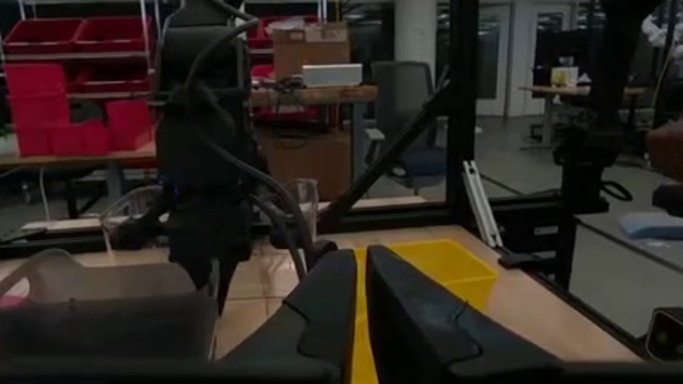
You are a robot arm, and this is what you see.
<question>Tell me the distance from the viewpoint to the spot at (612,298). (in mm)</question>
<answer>2623 mm</answer>
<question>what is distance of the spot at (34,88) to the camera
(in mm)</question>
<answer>2042 mm</answer>
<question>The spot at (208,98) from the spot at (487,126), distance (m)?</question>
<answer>5.294 m</answer>
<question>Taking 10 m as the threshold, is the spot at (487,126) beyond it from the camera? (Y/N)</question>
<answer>N</answer>
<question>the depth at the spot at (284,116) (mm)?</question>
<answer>2961 mm</answer>
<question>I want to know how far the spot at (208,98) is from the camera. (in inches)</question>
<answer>14.0 in</answer>
